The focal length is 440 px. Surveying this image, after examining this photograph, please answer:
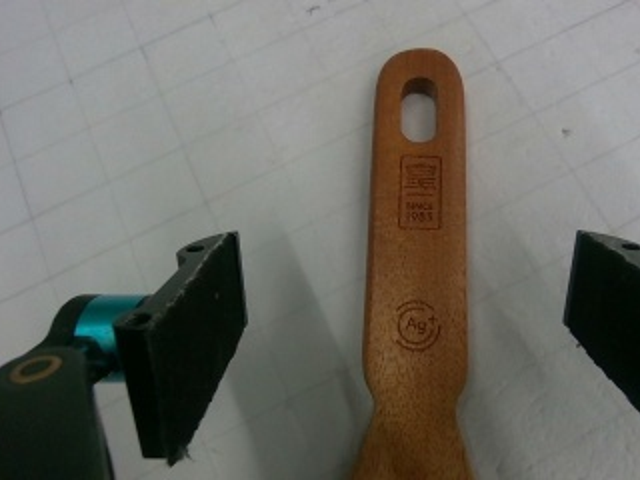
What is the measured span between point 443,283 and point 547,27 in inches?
3.47

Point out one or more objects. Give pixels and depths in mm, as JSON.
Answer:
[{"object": "wooden spoon handle", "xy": [417, 291], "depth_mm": 103}, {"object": "white gridded mat", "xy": [87, 129], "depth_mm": 138}]

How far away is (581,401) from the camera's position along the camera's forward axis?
0.328ft

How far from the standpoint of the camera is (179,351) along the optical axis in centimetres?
6.9

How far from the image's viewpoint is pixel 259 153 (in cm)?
12.8

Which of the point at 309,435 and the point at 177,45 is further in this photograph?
the point at 177,45

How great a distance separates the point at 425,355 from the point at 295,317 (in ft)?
0.116

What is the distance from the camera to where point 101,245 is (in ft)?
0.421

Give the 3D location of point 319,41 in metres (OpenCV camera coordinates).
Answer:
(0.000, -0.062, 0.135)

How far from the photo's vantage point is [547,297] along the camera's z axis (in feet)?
0.351

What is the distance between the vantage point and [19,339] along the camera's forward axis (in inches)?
4.91

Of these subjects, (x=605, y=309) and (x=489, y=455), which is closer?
(x=605, y=309)

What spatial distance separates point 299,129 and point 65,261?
76 millimetres

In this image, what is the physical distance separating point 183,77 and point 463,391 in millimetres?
121

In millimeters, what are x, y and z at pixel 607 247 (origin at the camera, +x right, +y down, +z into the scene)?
(50, 1, 72)

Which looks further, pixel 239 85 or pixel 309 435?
pixel 239 85

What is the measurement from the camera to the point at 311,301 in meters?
0.116

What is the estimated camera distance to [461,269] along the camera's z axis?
103mm
